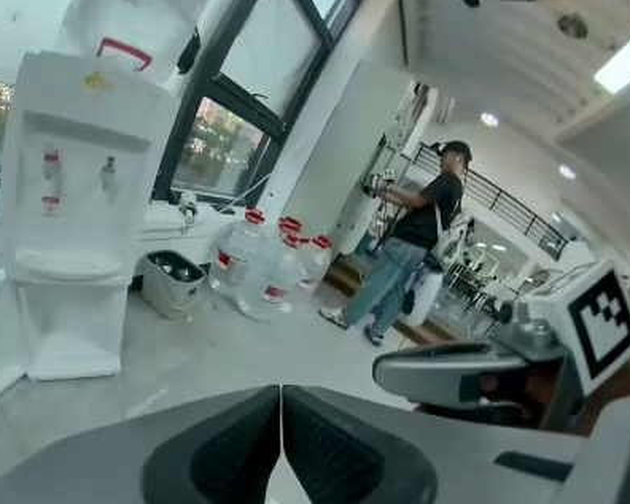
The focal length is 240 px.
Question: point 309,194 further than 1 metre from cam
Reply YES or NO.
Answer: YES

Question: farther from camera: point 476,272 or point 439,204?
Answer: That's point 476,272.

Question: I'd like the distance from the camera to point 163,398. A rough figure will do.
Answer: Looks like 0.6 metres.

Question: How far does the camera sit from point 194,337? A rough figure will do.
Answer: Close to 0.9 metres.

